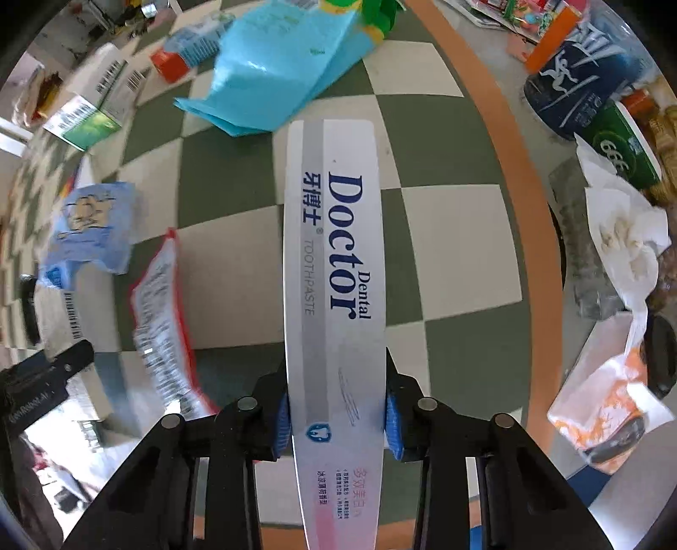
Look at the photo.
Which sits further from the lens, the spot at column 229, row 193 or the spot at column 321, row 204?

The spot at column 229, row 193

What is the Euclidean distance between the spot at column 315, row 460 and the spot at column 533, row 136?

About 233 millimetres

I'd like the distance from the camera to the spot at column 137, row 363.

About 132 millimetres

How far from the camera would you say the spot at column 533, row 136 is?

About 123 millimetres

Distance from camera to the spot at column 476, row 308 minus distance to the spot at column 315, row 460: what is it?

About 41 millimetres

Let me know the depth of the spot at column 194, row 207.

About 134 millimetres

How far do you reckon the spot at column 137, row 363 is from the spot at column 476, row 308?

About 210 millimetres

Give the 3D distance separating the spot at column 229, row 193 and the spot at column 194, row 207.

About 24 millimetres

